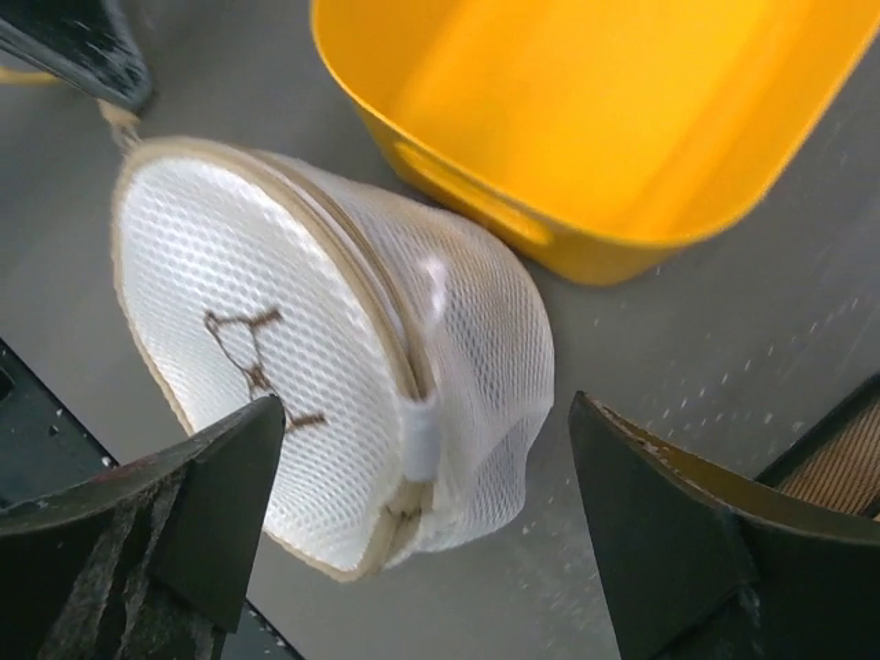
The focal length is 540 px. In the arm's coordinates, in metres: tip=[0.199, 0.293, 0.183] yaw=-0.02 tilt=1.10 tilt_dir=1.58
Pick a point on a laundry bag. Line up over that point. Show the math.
Laundry bag: at (310, 288)
Spot straight below the gripper: (429, 411)
Gap right in the image ≈ -0.035 m
Gap up in the image ≈ 0.036 m
Image right, in the arm's axes = (cos(yaw), sin(yaw)) = (cos(-0.02), sin(-0.02)) = (1.000, -0.020)
Image up, in the arm's axes = (-sin(yaw), cos(yaw)) = (0.020, 1.000)
Move = gap right × image right + gap up × image up = -0.035 × (1.000, -0.020) + 0.036 × (0.020, 1.000) = (-0.034, 0.037) m
New position = tip + move = (0.199, 0.293) + (-0.034, 0.037) = (0.165, 0.330) m
Length of the move = √((-0.034)² + 0.037²) = 0.050 m
Already lined up (within 0.02 m)? 0.050 ≥ 0.02, so no
